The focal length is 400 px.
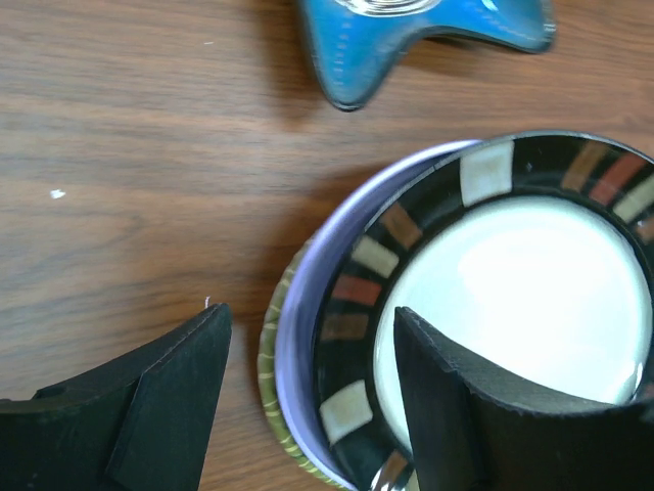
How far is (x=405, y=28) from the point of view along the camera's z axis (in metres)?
0.190

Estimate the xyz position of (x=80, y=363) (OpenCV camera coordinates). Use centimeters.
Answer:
(-11.4, 5.2, 17.7)

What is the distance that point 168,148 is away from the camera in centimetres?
18.1

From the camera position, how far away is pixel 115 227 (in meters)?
0.176

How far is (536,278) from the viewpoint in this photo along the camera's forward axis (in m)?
0.217

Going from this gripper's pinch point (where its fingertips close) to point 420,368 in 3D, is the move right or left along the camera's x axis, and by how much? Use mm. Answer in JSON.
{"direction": "right", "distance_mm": 32}

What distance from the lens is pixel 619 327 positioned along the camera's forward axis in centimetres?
22.6

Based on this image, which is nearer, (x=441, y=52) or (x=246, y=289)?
(x=246, y=289)

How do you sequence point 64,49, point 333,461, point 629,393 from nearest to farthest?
point 64,49 < point 333,461 < point 629,393

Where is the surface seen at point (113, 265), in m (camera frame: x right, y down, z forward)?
(-0.099, 0.007, 0.178)

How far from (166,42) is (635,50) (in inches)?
13.49

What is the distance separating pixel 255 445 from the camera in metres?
0.217

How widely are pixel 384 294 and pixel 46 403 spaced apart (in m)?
0.145

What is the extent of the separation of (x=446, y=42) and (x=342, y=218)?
0.141 metres

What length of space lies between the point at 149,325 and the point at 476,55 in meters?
0.242

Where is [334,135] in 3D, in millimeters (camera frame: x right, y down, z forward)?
(1, -61, 214)

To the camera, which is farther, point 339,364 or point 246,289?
point 246,289

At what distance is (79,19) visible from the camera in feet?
0.530

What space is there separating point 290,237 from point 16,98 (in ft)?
0.421

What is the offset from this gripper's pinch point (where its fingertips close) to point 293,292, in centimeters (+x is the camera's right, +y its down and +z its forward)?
(-0.9, -0.6, 2.5)

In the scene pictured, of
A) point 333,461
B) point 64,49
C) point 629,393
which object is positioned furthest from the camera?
point 629,393

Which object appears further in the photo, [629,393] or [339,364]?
[629,393]

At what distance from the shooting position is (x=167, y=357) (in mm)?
94

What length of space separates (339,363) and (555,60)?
0.255 meters

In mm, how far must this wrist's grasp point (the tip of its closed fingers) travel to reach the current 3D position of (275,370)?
45

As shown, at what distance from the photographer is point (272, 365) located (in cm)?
18.1

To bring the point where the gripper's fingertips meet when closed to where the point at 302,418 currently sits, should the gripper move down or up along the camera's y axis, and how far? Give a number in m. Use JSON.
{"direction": "down", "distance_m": 0.055}
